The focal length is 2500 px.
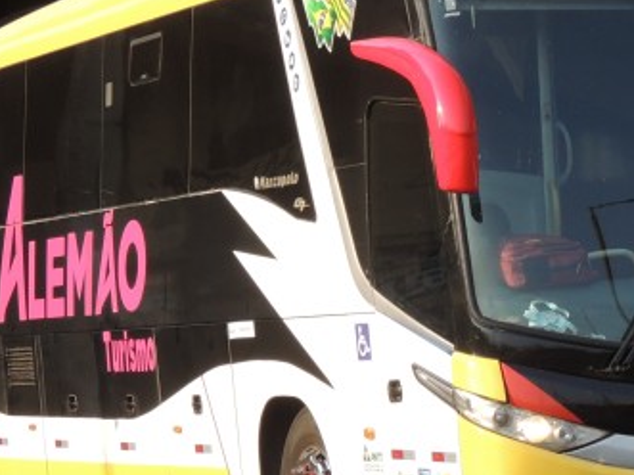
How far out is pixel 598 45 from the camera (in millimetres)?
10959

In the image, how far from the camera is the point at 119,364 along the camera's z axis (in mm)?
14154

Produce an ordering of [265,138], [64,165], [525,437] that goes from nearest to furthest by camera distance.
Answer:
[525,437], [265,138], [64,165]

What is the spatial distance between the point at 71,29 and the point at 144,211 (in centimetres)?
175

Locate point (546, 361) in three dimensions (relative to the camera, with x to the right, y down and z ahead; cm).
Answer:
(95, 51, 1034)

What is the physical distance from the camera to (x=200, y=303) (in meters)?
13.1

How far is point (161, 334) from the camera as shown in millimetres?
13547

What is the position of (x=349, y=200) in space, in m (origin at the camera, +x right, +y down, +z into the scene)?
(0.15, -0.17, 11.37)

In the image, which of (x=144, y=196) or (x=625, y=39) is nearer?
(x=625, y=39)

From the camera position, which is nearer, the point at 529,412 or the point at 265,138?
the point at 529,412

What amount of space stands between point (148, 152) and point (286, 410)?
6.89ft

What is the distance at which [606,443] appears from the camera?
405 inches

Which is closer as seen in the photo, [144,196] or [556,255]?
[556,255]

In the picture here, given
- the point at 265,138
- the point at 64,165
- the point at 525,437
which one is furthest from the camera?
the point at 64,165

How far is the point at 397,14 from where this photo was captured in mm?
11068

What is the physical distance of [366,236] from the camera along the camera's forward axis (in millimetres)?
11244

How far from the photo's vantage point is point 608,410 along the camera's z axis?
405 inches

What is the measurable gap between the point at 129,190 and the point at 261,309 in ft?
6.41

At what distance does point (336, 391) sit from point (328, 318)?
34 centimetres

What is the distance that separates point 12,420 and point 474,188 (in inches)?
260

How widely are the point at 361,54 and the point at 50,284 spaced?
486 centimetres

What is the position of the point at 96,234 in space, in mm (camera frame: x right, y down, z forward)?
(-1271, -17, 14462)

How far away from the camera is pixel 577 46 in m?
10.9
